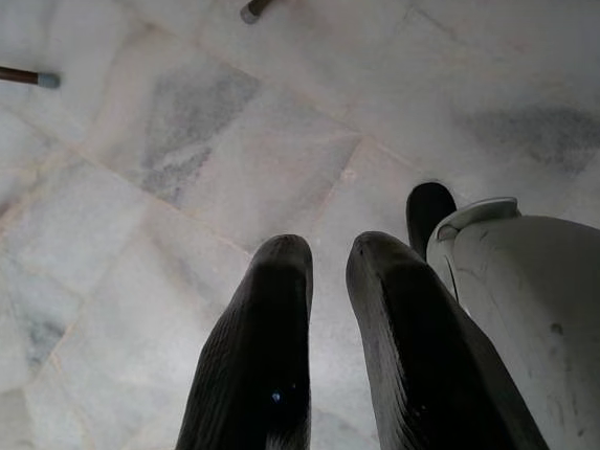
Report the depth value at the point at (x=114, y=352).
Roughly 766 mm

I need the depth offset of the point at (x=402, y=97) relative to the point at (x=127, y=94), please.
Roughly -97 mm

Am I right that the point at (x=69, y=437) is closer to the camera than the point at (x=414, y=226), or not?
No

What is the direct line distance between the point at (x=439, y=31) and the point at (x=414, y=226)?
Roughly 289 mm

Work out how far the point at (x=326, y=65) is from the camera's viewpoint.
Roughly 654 mm

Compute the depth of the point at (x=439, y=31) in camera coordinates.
Roughly 620 mm

